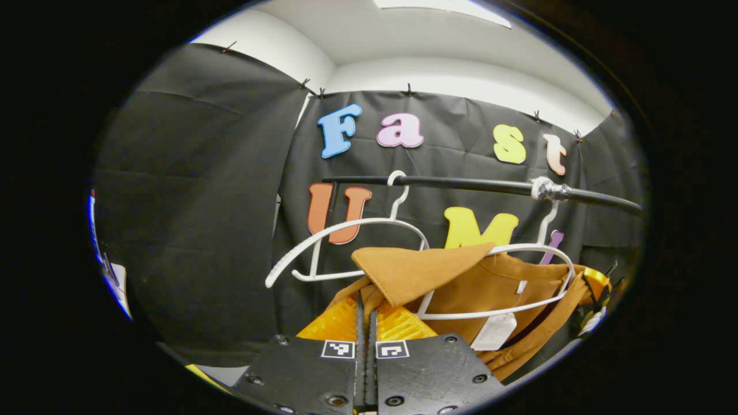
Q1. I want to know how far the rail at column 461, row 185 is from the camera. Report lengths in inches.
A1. Around 8.3 inches

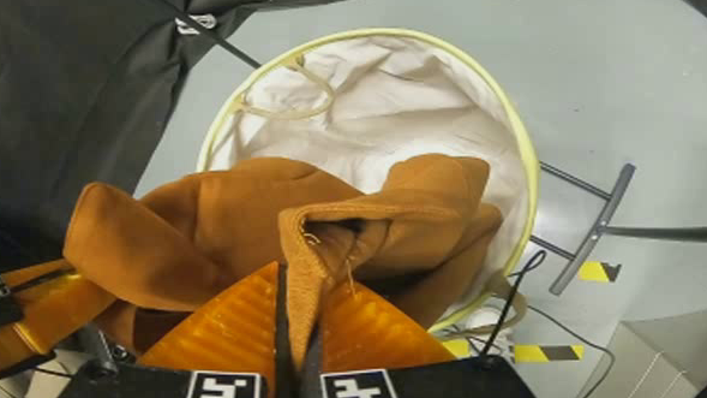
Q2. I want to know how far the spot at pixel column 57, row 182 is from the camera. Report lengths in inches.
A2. Around 42.1 inches

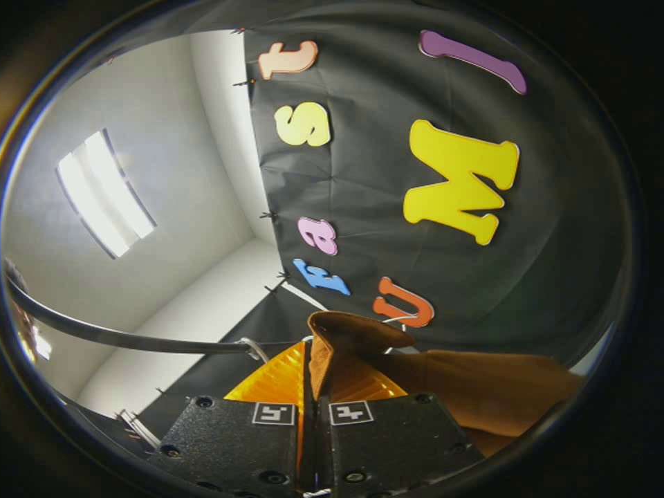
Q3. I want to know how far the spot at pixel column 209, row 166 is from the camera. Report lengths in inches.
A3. Around 65.5 inches

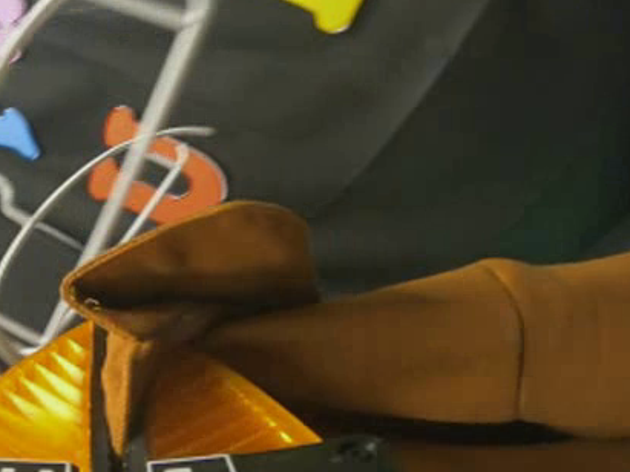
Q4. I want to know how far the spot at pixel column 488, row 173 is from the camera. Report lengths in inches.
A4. Around 37.7 inches

